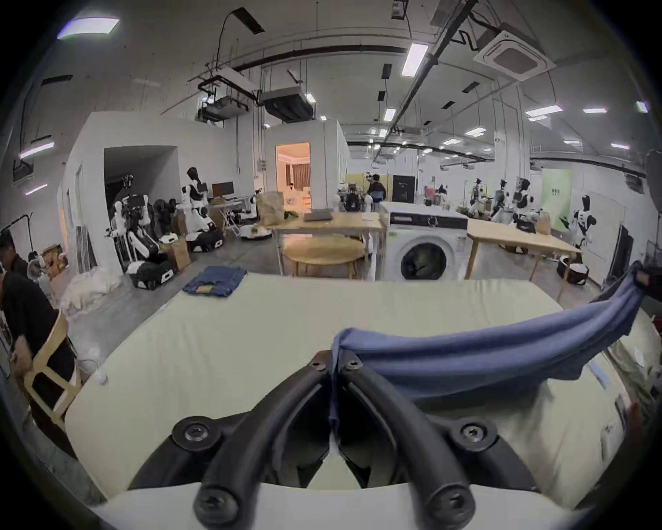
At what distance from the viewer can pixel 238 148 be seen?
187.17 inches

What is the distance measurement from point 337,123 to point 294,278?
19.576 ft

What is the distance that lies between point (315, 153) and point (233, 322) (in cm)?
595.5

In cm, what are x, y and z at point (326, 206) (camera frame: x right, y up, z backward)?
(-14.8, 184.9, -600.7)

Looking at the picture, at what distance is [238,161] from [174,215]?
2.65 m

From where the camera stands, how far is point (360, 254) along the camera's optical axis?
1622mm

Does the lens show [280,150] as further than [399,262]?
Yes

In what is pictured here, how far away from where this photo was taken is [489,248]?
3209 mm

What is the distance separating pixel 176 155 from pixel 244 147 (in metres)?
2.19

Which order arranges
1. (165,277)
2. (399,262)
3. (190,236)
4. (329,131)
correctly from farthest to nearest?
(329,131)
(190,236)
(165,277)
(399,262)

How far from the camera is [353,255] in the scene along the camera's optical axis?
5.283 feet

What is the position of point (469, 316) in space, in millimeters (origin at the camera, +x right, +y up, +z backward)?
(521, -194, -609)

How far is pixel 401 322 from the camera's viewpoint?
2.057ft

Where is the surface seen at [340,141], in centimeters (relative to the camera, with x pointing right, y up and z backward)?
(28.4, 400.6, -556.3)

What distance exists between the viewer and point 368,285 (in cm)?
88.1

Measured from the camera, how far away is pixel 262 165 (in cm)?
540.8

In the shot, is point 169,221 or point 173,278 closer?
point 173,278

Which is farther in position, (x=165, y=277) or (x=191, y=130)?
(x=191, y=130)

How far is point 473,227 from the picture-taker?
1339 millimetres

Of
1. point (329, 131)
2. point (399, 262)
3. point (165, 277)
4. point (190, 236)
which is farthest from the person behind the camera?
point (329, 131)

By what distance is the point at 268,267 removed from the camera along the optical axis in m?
2.49

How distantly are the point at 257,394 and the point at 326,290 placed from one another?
1.753 feet

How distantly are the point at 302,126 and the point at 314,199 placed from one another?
238.3 cm
